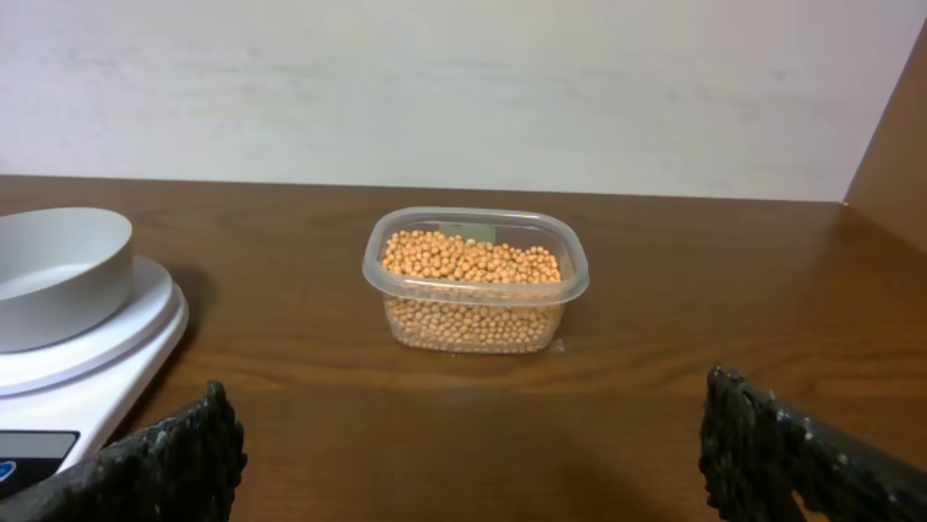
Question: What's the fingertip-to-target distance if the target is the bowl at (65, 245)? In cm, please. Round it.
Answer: 39

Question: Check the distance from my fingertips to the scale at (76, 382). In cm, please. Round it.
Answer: 30

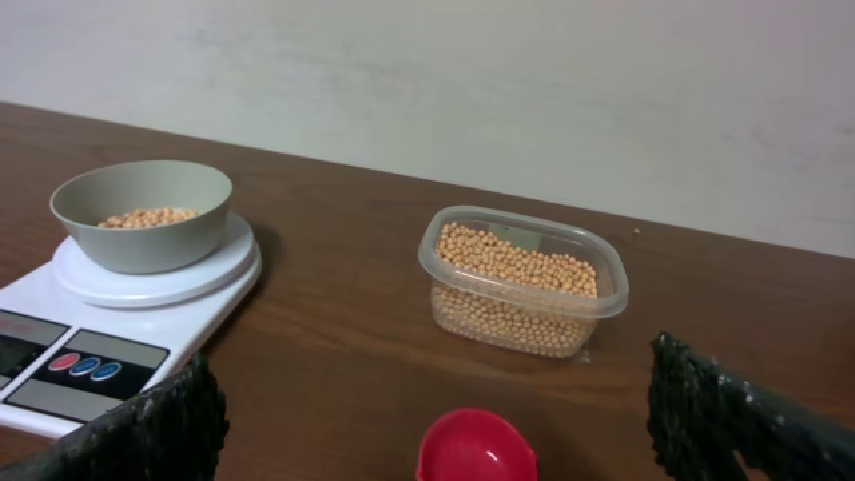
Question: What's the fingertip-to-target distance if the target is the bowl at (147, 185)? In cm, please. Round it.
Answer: 37

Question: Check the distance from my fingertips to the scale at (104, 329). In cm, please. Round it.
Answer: 29

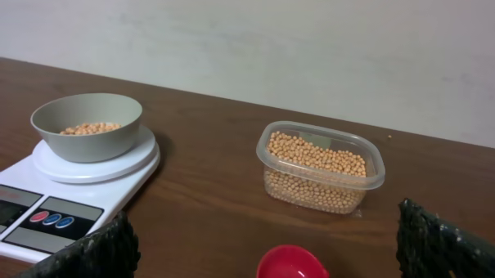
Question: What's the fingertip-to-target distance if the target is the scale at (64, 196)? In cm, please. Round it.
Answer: 29

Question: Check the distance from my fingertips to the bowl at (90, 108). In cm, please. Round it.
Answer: 37

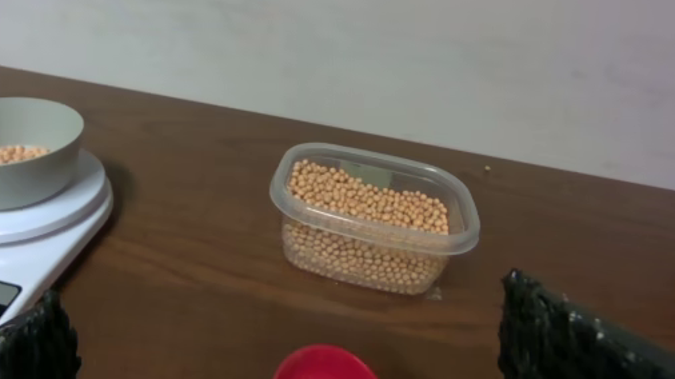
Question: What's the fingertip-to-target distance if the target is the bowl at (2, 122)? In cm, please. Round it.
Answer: 37

